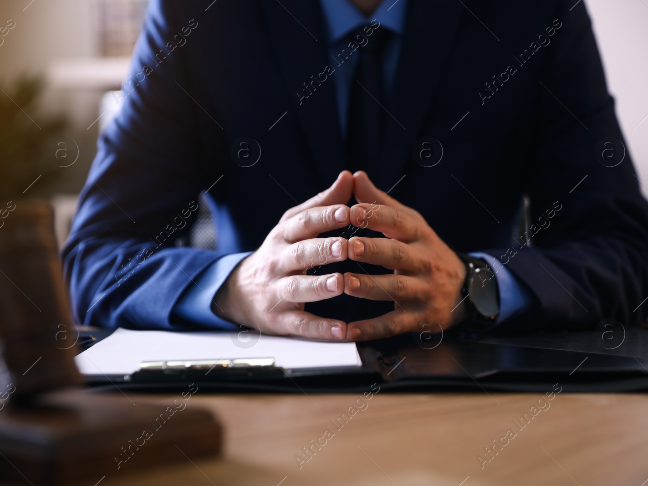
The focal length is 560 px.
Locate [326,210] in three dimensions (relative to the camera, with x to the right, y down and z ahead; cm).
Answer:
(0, -4, 67)

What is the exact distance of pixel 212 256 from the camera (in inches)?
31.5

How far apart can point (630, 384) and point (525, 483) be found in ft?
0.74

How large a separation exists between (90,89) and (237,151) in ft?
6.36

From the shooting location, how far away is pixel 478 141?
1.05 metres

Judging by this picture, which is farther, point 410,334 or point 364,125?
point 364,125

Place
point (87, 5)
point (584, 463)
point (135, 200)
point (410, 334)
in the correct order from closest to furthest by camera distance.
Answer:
point (584, 463), point (410, 334), point (135, 200), point (87, 5)

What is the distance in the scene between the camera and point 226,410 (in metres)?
0.43

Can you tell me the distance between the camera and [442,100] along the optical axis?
3.39 ft

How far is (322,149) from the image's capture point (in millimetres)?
979

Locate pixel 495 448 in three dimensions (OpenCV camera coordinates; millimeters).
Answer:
(109, 131, 351)

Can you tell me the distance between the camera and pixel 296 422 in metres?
0.40

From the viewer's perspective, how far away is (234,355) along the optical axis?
1.89ft

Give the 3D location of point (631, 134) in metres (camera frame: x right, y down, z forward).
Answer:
(1.13, -0.40, 2.01)

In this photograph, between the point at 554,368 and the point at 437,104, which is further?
the point at 437,104

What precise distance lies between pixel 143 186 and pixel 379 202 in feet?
1.50

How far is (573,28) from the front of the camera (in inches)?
42.1

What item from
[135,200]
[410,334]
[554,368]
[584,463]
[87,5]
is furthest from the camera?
[87,5]

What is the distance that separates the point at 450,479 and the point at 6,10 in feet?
11.2

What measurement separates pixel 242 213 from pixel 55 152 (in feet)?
6.52

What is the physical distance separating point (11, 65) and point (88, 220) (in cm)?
257

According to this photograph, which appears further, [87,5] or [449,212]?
[87,5]

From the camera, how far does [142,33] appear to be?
3.68 ft
